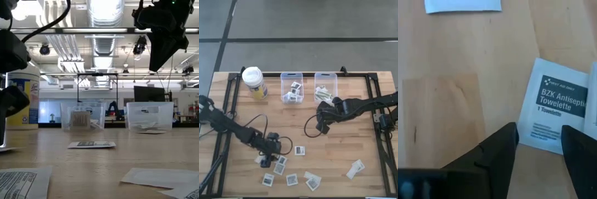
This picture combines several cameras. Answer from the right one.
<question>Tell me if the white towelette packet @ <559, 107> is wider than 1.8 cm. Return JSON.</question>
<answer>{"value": true}</answer>
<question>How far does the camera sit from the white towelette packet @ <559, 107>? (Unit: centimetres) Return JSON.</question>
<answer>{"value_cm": 11.6}</answer>
